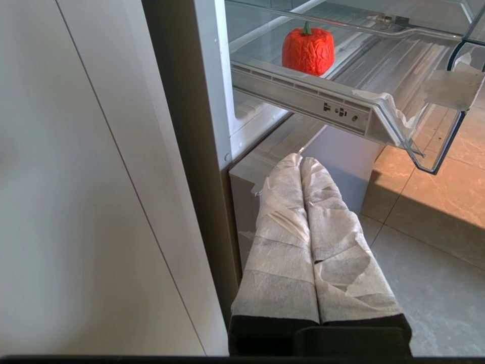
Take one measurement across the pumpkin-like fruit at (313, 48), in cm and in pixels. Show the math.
Physical size ≈ 7.4 cm
Edge pixels: (284, 40), (334, 55)
Size in pixels = sqrt((334 - 284)^2 + (55 - 40)^2) = 52 px
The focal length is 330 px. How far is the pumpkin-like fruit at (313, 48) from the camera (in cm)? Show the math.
Depth = focal length * physical size / size in pixels = 330 * 7.4 / 52 = 47.0 cm
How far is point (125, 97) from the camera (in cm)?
29.3
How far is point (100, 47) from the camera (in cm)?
25.6
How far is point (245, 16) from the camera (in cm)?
50.2
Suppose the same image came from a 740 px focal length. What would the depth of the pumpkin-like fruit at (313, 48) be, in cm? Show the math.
Depth = focal length * physical size / size in pixels = 740 * 7.4 / 52 = 105.3 cm
